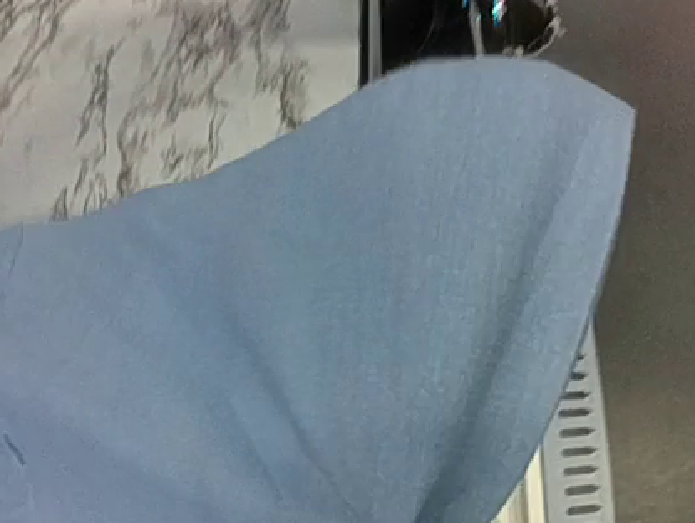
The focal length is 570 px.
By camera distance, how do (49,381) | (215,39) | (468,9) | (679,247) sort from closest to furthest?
1. (49,381)
2. (679,247)
3. (468,9)
4. (215,39)

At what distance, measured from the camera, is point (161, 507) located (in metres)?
0.264

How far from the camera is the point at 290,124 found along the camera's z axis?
1.234ft

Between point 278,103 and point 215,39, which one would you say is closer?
point 278,103

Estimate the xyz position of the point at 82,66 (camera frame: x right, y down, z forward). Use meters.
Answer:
(-0.226, -0.165, 0.427)

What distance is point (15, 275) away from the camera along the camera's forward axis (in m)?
0.329

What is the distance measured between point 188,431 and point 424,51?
30.3 centimetres

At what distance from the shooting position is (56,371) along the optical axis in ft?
0.977

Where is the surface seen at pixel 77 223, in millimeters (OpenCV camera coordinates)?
(-175, -25, 339)

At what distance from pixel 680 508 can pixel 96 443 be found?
326 millimetres

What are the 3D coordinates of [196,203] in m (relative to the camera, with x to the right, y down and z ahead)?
(-0.086, -0.033, 0.315)

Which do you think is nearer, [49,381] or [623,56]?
[49,381]

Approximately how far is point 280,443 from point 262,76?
262mm

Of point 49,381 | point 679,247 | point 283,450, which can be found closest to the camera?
point 283,450

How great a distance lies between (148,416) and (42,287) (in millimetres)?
116

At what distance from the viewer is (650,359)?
11.52 inches

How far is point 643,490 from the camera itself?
0.261 meters

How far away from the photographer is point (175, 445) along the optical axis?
0.275 m

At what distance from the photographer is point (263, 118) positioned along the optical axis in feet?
1.251

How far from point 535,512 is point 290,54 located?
0.349m

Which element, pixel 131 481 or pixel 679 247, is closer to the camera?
pixel 131 481

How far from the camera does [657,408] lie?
0.918 ft

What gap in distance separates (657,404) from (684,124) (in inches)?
8.51
